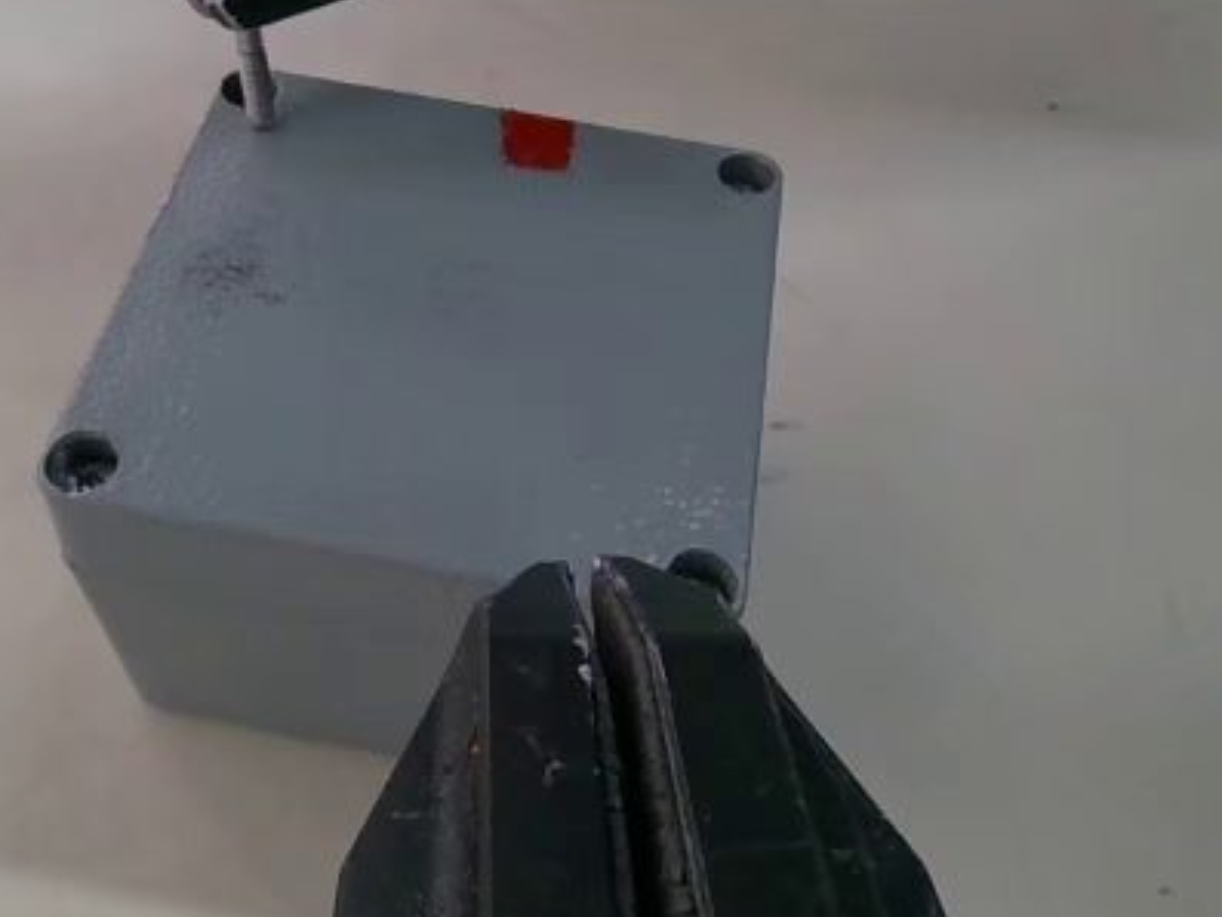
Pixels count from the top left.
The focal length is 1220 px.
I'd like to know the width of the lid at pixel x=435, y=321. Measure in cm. About 7.4cm.
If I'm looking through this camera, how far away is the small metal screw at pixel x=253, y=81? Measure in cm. Estimated at 15.5cm.
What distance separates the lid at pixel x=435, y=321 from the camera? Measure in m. Estimated at 0.141m.
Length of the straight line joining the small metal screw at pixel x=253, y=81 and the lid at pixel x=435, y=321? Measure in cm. Estimated: 4.3cm.
